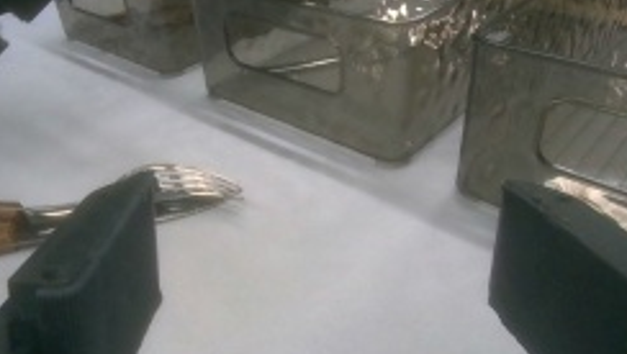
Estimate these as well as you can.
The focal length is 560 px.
The spot at pixel (204, 268) closer than 180mm to the lens? Yes or no?
No.

How far is the spot at pixel (625, 109) from where the picture was taken (millimeters)?
~202mm.

Which is nearest the camera out of the spot at pixel (245, 42) and the spot at pixel (435, 239)?
The spot at pixel (435, 239).

